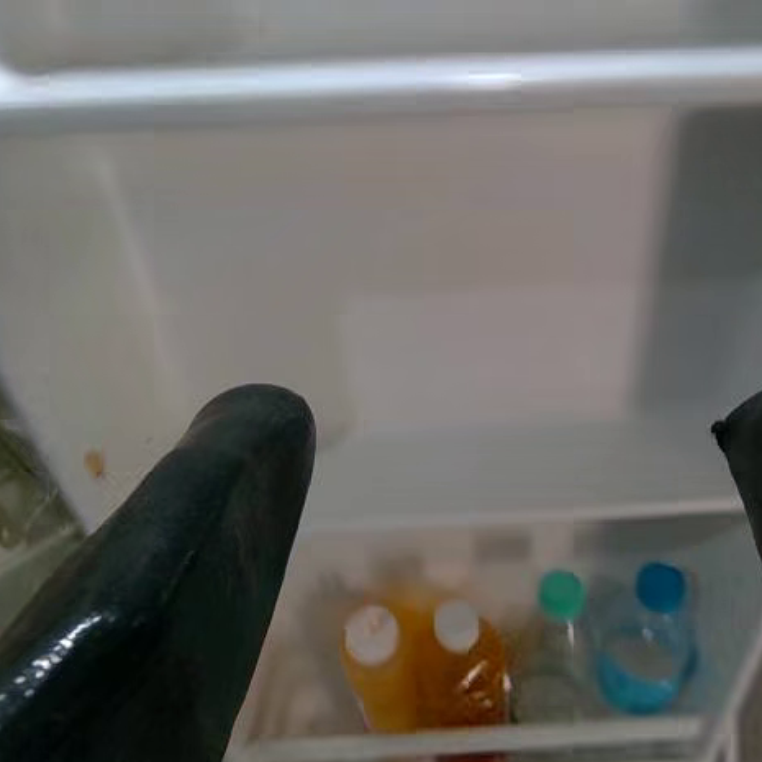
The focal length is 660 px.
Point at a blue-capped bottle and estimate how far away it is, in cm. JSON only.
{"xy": [649, 636], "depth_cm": 42.4}
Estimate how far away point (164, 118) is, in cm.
18.5
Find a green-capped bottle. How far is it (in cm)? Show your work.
Location: (559, 612)
Opposite edges: (521, 646), (584, 646)
Span in pixels = 584 - 521 = 63 px
Real span ≈ 4.4 cm
Distance = focal length * real span / span in pixels = 660 * 4.4 / 63 = 46.1 cm
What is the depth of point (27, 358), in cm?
22.5
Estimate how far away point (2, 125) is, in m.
0.171
